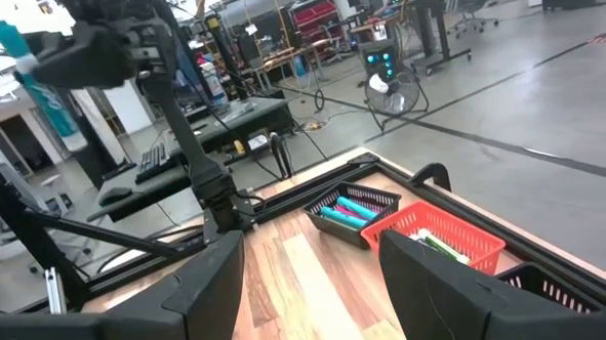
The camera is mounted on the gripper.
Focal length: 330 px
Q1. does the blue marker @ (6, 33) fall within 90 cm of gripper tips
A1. Yes

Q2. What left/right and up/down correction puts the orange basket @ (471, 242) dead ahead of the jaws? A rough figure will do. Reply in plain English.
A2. Jog 24 cm right and 17 cm down.

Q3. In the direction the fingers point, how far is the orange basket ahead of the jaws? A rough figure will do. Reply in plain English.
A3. 28 cm forward.

